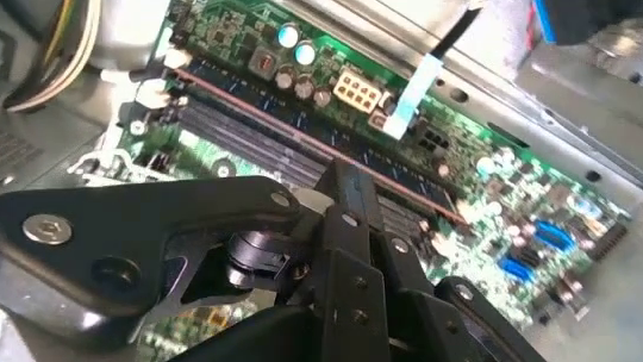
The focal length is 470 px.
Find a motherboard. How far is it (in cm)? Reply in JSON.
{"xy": [266, 95], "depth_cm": 19.6}
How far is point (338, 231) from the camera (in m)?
0.113
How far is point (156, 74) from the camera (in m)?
0.192
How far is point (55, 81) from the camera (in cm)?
20.0
